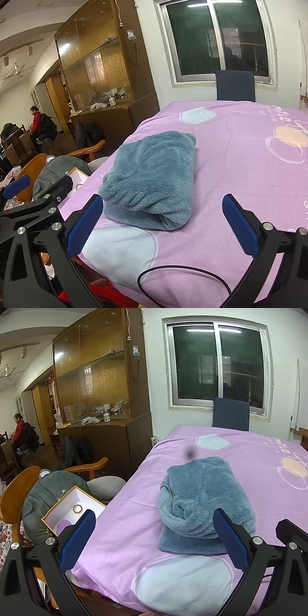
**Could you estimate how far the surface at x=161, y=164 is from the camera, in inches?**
11.0 inches

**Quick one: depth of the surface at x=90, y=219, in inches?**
3.5 inches

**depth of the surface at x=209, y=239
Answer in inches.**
8.2 inches

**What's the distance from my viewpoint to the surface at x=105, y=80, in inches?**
60.3 inches

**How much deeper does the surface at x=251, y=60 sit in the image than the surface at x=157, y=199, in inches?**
31.7 inches

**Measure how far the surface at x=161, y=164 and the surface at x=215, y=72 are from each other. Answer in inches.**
54.3 inches

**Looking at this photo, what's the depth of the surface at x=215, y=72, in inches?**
47.2 inches

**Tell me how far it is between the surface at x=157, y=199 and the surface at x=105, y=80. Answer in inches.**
68.1 inches

